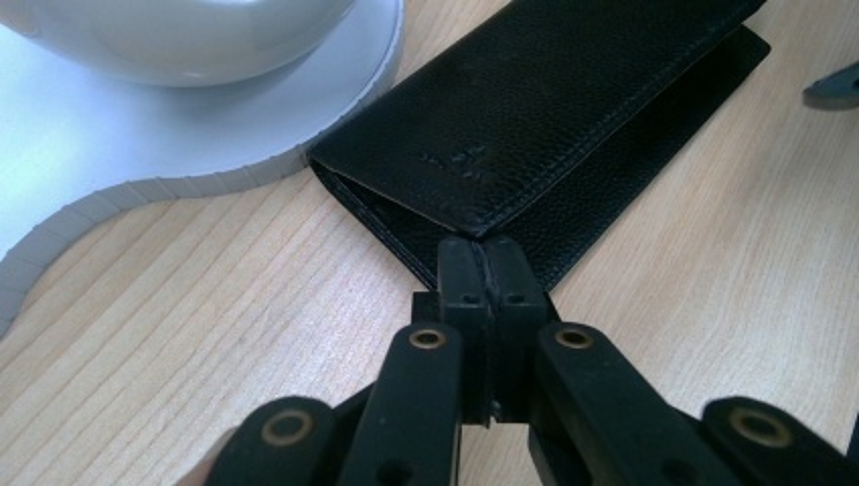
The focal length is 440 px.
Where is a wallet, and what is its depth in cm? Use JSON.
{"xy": [513, 144], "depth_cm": 12.7}
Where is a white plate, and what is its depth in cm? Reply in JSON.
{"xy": [114, 146], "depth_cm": 15.7}
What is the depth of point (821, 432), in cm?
15.1
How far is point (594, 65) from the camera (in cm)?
15.2
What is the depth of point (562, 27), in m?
0.170
